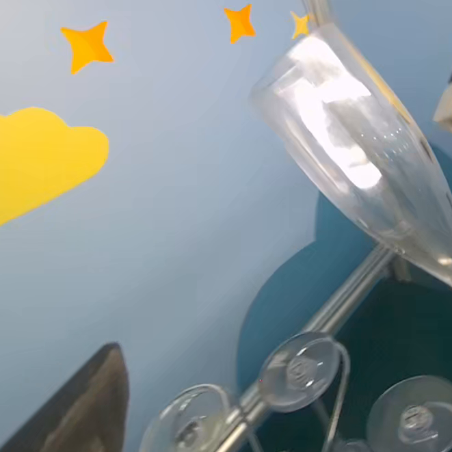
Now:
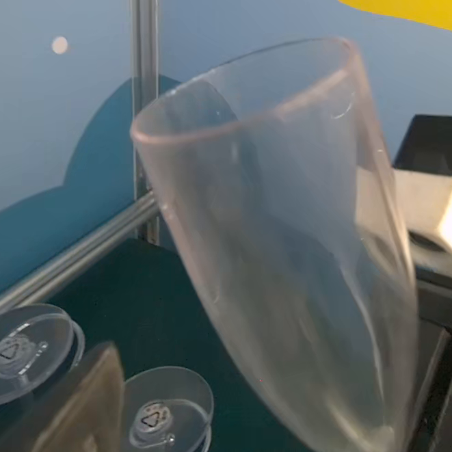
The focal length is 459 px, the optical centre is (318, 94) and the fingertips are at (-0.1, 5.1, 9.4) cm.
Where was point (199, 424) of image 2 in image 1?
out of view
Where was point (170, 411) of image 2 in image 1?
[430, 412]
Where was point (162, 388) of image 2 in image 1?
[420, 393]
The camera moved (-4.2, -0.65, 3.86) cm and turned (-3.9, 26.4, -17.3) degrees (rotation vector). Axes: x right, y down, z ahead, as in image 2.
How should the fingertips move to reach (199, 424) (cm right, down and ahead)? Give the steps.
In image 1: out of view, so can't triangulate
Depth by eye ~ 28.5 cm
Right of the camera ~ -7.3 cm
Down from the camera ~ 19.0 cm
From the fingertips = (right, down, depth) - fingertips = (-7.3, 19.0, 28.5) - (-0.1, 5.1, 9.4) = (-7.2, 13.9, 19.1) cm
If I closed now, would that point be between the fingertips? no
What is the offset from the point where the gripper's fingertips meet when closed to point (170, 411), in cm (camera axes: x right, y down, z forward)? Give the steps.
In image 1: (430, 412)
Lens distortion: small, but non-square pixels can throw off triangulation
Depth by eye ~ 28.8 cm
Right of the camera ~ -9.2 cm
Down from the camera ~ 18.4 cm
From the fingertips = (right, down, depth) - fingertips = (-9.2, 18.4, 28.8) - (-0.1, 5.1, 9.4) = (-9.1, 13.3, 19.4) cm
If I closed now, would that point be between the fingertips? no
